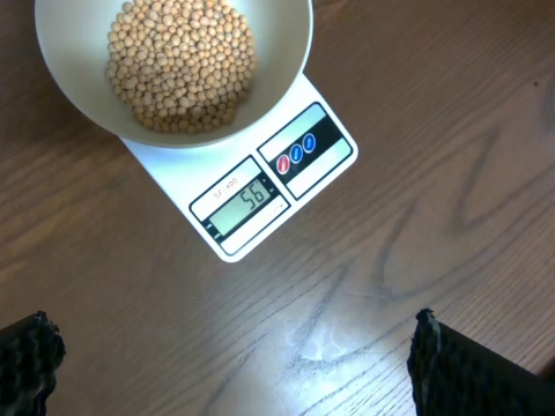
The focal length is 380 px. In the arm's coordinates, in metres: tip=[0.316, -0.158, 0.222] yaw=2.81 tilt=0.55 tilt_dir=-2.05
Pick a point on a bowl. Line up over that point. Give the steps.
Bowl: pixel (72, 21)
Spot straight below the gripper: (214, 270)
Offset right in the image: about -0.099 m
Offset up in the image: about 0.170 m
Image right, in the arm's axes = (cos(yaw), sin(yaw)) = (cos(2.81), sin(2.81)) = (-0.946, 0.326)
Image up, in the arm's axes = (-sin(yaw), cos(yaw)) = (-0.326, -0.946)
Move = offset right * image right + offset up * image up = -0.099 * (-0.946, 0.326) + 0.170 * (-0.326, -0.946) = (0.038, -0.193) m
New position = tip + move = (0.316, -0.158) + (0.038, -0.193) = (0.354, -0.351) m
Distance to move = sqrt(0.038^2 + (-0.193)^2) = 0.197 m
Lined up before the move (within 0.02 m)? 0.197 >= 0.02, so no
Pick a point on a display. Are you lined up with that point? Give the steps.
Display: pixel (252, 197)
Spot straight below the gripper: (214, 270)
Offset right in the image: about 0.030 m
Offset up in the image: about 0.061 m
Image right, in the arm's axes = (cos(yaw), sin(yaw)) = (cos(2.81), sin(2.81)) = (-0.946, 0.326)
Image up, in the arm's axes = (-sin(yaw), cos(yaw)) = (-0.326, -0.946)
Move = offset right * image right + offset up * image up = 0.030 * (-0.946, 0.326) + 0.061 * (-0.326, -0.946) = (-0.048, -0.048) m
New position = tip + move = (0.316, -0.158) + (-0.048, -0.048) = (0.268, -0.206) m
Distance to move = sqrt((-0.048)^2 + (-0.048)^2) = 0.068 m
Lined up (within 0.02 m)? 0.068 >= 0.02, so no
